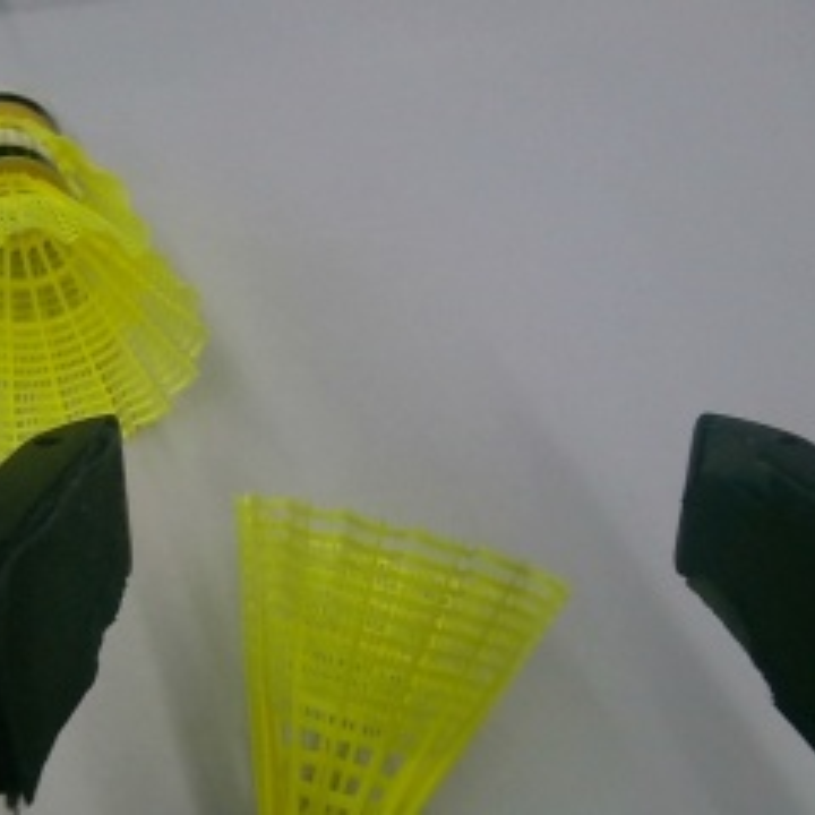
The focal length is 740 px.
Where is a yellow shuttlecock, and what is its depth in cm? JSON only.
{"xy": [395, 619], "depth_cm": 16.6}
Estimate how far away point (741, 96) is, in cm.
28.5
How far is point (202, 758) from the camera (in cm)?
14.8
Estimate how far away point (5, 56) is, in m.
0.240
